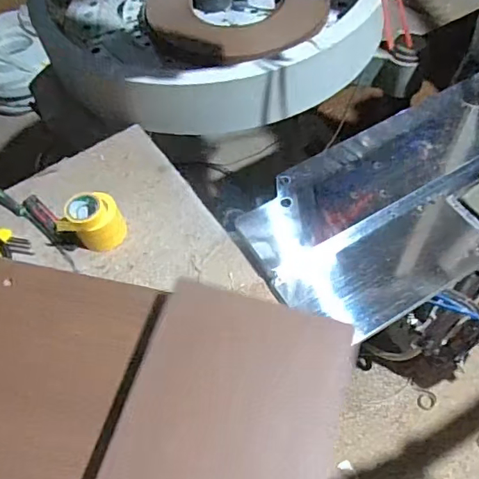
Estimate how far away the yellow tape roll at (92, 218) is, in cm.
69.7
